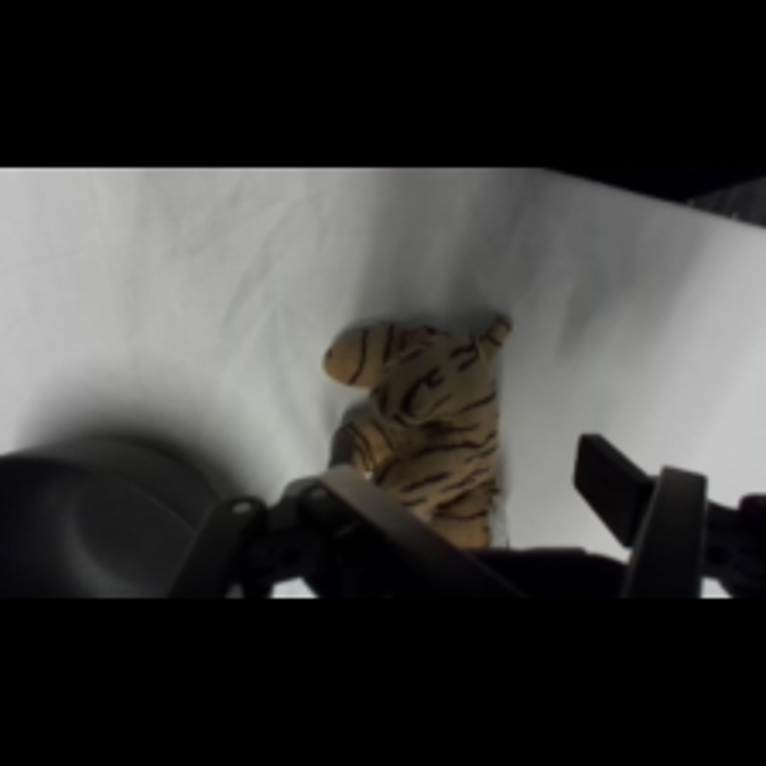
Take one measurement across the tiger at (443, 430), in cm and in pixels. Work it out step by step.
Real size ≈ 8.0 cm
Edges: (348, 422), (498, 435)
Apparent size = √((498 − 348)² + (435 − 422)²) = 151 px
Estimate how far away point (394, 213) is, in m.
0.21
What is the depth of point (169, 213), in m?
0.21
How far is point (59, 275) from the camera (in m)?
0.23
